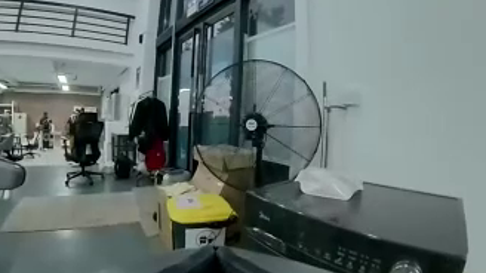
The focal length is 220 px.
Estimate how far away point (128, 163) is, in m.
4.029
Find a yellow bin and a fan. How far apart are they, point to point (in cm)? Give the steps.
Yellow bin: at (200, 218), depth ≈ 122.4 cm
Fan: at (260, 137), depth ≈ 133.5 cm
Gap in the image plane ≈ 58.3 cm
Depth gap = 133.5 - 122.4 = 11.1 cm
Distance = √(gap in the image plane² + depth gap²) = √(58.3² + 11.1²) = 59.3 cm
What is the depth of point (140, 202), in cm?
270.4
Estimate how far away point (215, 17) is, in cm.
276.3
